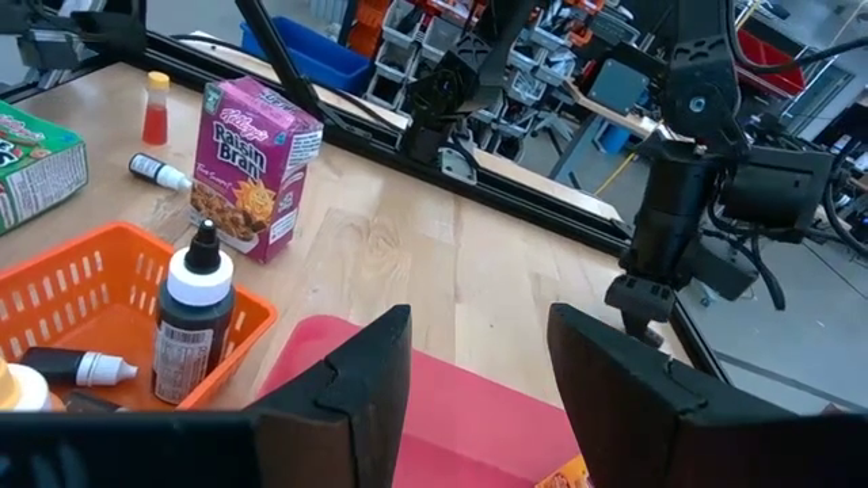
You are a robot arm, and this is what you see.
Prompt: After a vertical flip of this frame, where would the dark bottle at x=197, y=292 appear: right or left?
Response: left

Prompt: If the camera panned left, would the dark bottle at x=197, y=292's distance from the centre of the view grow?
Response: no

Prompt: In normalised coordinates running from -1 at the left edge to +1 at the right edge, is the pink-purple Raisin Bran carton at x=261, y=136's horizontal coordinate negative or positive?
Response: negative

